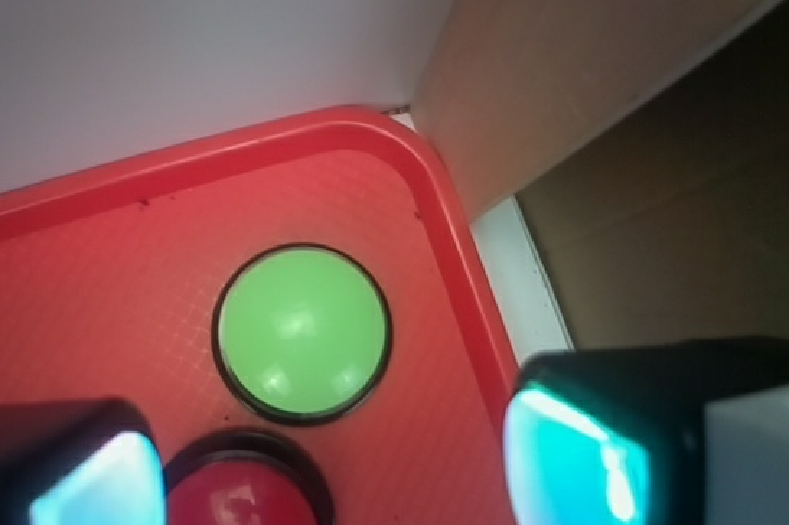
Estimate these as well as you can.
What's the minimum gripper opening that fits around the green button?
A) 7.6 centimetres
B) 4.5 centimetres
A) 7.6 centimetres
What's the distance from my viewpoint to the green button?
A) 20.7 centimetres
B) 55.0 centimetres
C) 33.8 centimetres
D) 89.6 centimetres
A) 20.7 centimetres
